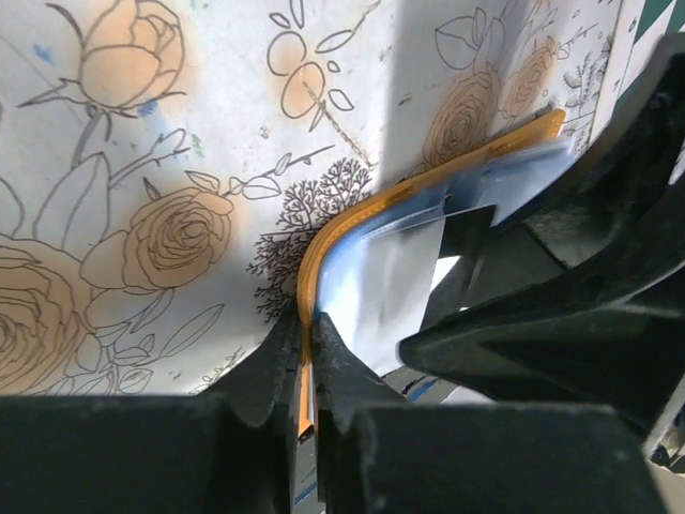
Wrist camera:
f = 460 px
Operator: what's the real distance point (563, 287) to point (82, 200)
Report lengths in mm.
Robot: 118 millimeters.
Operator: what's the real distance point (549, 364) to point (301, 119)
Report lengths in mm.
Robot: 104 millimeters.
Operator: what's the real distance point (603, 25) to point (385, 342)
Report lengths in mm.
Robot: 160 millimeters.
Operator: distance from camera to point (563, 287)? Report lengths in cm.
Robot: 12.7 centimeters.
